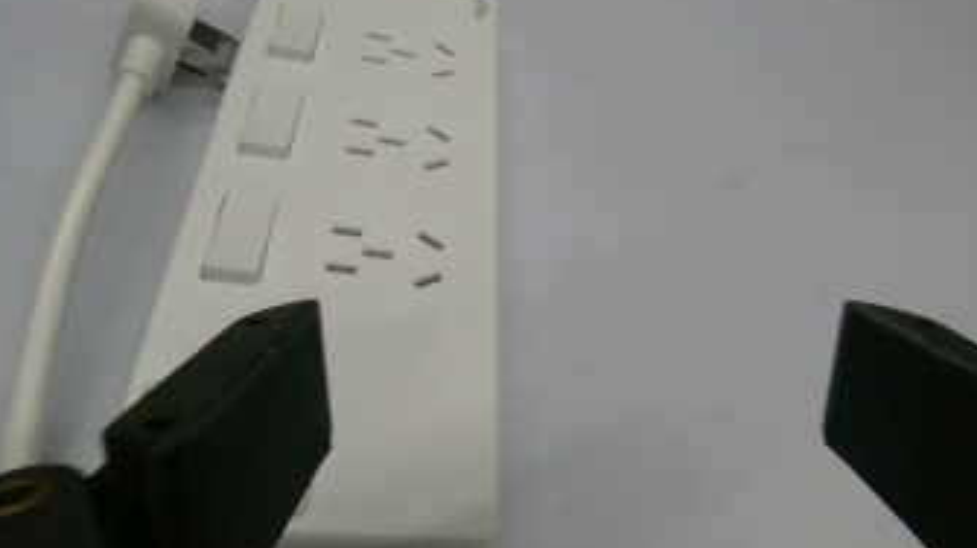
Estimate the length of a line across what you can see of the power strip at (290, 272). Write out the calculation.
Real span ≈ 8.4 cm
Opposite edges: (167, 272), (494, 272)
Span in the image = 494 - 167 = 327 px
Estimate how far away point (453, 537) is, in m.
0.142
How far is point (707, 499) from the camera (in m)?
0.190
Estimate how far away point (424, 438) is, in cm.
15.2
